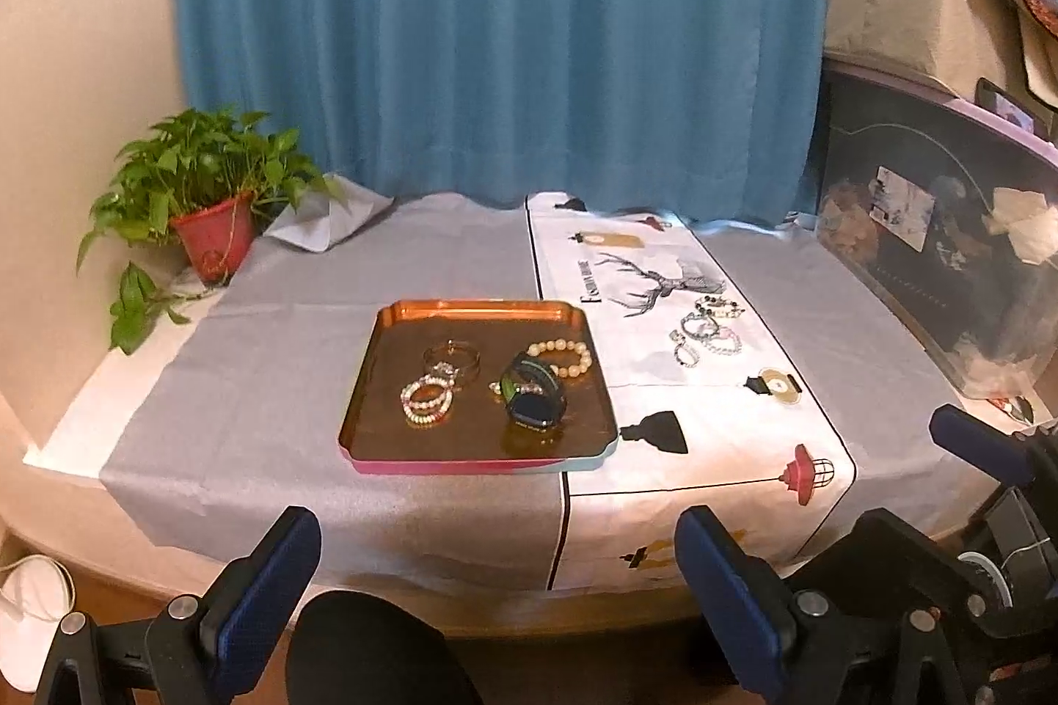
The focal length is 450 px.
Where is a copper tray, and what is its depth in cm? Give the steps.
Position in the image: (367, 389)
Edges: (354, 386), (605, 386)
Span in the image = 605 − 354 = 251 px
Actual span ≈ 26.0 cm
Distance = focal length × actual span ÷ span in the image = 450 × 26.0 ÷ 251 = 46.6 cm
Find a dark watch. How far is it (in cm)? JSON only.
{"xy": [534, 392], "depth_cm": 40.5}
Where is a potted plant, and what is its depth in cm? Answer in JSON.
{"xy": [206, 206], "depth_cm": 57.9}
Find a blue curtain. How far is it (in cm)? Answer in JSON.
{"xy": [500, 45], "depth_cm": 62.1}
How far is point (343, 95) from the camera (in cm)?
67.4
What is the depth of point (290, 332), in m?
0.545
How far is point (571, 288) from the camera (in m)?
0.614
